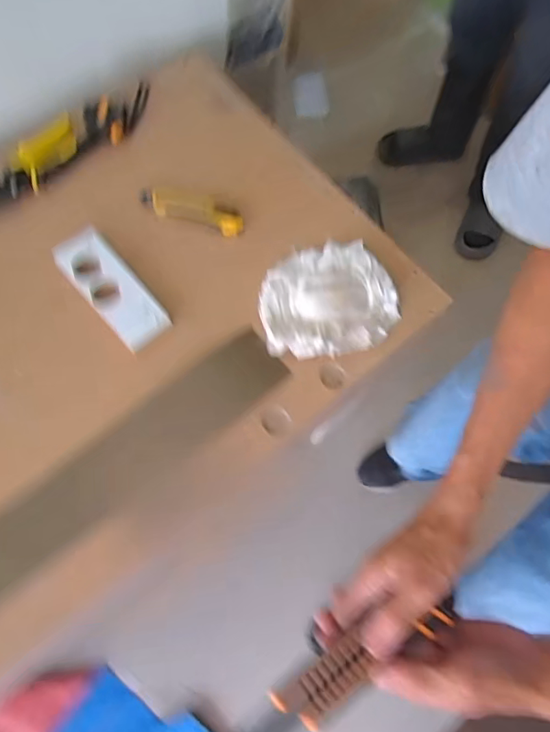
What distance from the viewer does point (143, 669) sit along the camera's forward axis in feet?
3.548

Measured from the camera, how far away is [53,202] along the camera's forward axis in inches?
29.47

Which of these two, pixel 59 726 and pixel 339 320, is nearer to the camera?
pixel 339 320

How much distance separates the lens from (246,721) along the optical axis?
3.546ft

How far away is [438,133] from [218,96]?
40.95 inches

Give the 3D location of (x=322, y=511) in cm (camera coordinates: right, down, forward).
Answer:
(11.7, 36.1, 122.6)

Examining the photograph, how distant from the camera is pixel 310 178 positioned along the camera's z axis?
2.471ft

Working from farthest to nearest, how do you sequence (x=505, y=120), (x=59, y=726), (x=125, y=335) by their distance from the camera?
(x=505, y=120)
(x=59, y=726)
(x=125, y=335)

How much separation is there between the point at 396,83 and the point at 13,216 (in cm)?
159.9

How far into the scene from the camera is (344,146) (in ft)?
5.849

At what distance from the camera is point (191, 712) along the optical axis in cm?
107.2

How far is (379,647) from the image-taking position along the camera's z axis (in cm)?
36.2

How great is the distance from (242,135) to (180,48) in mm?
229

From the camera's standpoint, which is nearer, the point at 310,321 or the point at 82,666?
the point at 310,321

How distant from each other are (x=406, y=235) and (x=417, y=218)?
7.6cm

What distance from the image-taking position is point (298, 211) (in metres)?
0.716

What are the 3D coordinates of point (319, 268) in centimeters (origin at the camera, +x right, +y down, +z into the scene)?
(6.4, -14.0, 71.0)

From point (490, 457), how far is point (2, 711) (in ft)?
3.842

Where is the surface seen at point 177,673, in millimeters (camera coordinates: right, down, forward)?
(-216, 679, 1092)

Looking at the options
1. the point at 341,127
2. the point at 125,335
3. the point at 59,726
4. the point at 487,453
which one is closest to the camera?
the point at 487,453

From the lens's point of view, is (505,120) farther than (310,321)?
Yes

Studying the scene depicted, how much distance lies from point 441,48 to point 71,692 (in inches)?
92.95

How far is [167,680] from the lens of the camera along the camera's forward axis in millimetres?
1082
